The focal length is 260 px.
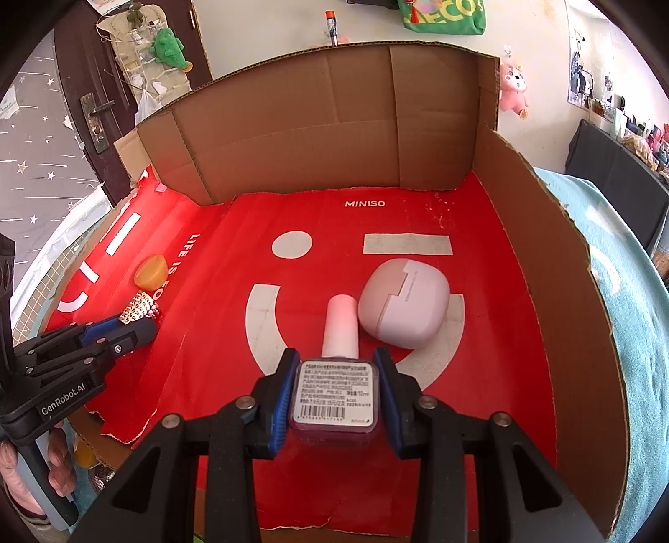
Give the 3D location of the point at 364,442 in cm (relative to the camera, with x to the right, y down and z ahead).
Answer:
(1.2, 6.2, 9.1)

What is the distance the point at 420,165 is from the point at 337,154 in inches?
2.91

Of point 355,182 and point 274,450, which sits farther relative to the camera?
point 355,182

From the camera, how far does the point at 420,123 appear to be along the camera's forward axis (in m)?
0.17

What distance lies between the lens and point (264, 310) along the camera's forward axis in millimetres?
158

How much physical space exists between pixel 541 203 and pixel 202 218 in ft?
0.98

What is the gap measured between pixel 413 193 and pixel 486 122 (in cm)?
9.6

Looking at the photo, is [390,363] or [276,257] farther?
[276,257]

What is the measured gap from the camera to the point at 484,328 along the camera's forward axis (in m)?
0.13

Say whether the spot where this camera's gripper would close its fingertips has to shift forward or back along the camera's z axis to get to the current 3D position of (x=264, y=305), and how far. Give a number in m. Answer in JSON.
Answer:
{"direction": "forward", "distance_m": 0.031}

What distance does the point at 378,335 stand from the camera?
0.12 m

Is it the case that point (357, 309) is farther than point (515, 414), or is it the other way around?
point (357, 309)

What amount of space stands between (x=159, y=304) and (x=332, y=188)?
0.19m

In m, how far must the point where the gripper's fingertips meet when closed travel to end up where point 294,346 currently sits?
0.03

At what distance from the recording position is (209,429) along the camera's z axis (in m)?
0.07

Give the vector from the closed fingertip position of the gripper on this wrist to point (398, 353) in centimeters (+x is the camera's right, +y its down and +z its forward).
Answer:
(3.2, -0.3, 0.0)

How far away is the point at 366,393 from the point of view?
91 millimetres

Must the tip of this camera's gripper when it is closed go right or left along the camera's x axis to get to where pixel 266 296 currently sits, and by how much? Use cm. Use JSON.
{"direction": "left", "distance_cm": 4.6}

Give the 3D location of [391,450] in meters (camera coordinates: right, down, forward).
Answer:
(0.026, 0.074, 0.099)

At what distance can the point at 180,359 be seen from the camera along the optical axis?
0.467 feet

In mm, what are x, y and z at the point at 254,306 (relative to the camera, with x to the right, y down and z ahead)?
(-53, 11, 161)

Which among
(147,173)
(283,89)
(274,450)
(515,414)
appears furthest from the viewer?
(147,173)

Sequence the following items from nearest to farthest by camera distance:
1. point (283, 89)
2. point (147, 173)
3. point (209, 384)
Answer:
point (209, 384)
point (283, 89)
point (147, 173)

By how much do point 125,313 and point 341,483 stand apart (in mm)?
190

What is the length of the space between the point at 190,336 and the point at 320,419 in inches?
4.60

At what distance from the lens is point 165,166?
0.743 ft

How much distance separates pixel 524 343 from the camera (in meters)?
0.10
